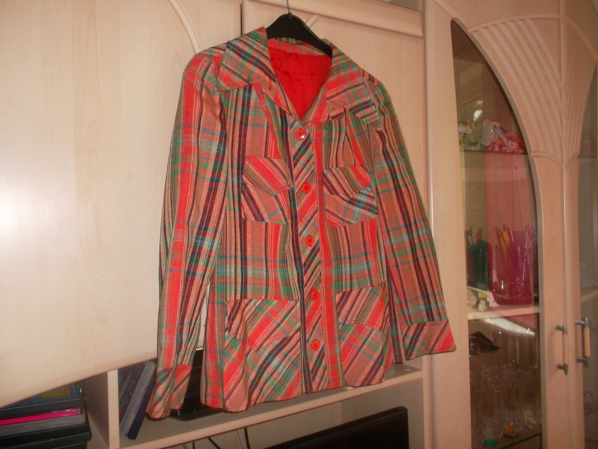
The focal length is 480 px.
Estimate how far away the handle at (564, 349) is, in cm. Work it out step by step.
Edge pixels: (563, 323), (565, 374)
Real size ~ 12.6 cm
Apparent size = sqrt((565 - 563)**2 + (374 - 323)**2) = 51 px
Depth = focal length * real size / apparent size = 480 * 12.6 / 51 = 118.6 cm
